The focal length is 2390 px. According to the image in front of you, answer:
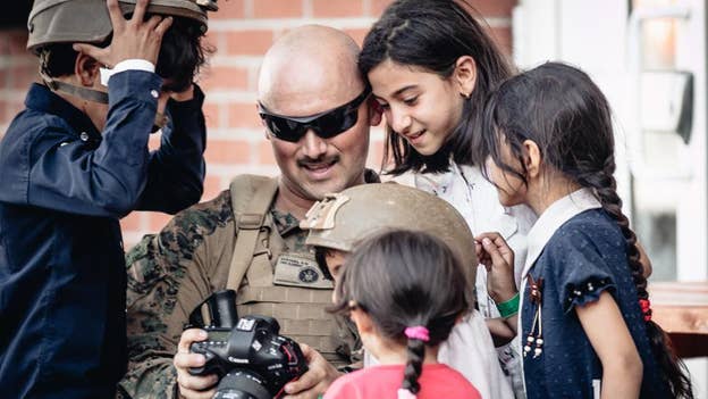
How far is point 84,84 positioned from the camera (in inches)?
239

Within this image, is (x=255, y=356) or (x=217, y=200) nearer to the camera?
(x=255, y=356)

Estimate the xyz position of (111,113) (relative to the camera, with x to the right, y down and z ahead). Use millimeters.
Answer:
(-575, -205, 5671)

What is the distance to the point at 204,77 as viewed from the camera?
8.51 metres

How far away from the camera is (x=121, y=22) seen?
5.88m

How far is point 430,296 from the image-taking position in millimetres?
4874

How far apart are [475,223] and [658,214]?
332cm

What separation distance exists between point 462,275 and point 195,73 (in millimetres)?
1820

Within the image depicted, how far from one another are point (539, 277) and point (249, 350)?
76 cm

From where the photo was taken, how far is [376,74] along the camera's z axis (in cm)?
649

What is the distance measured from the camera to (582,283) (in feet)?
17.8

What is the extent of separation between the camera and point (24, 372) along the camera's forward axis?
19.5 feet

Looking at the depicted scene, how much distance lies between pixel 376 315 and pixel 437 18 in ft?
6.22

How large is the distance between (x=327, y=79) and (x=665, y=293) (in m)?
1.49

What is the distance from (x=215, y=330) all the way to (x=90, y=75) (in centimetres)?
85

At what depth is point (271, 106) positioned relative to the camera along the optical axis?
21.3ft

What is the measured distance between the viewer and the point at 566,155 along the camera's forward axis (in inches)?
227

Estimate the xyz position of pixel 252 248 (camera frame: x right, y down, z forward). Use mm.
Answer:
(-274, 132, 6454)

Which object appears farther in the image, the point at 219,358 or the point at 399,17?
the point at 399,17

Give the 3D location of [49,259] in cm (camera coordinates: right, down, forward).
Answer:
(-75, 15, 591)
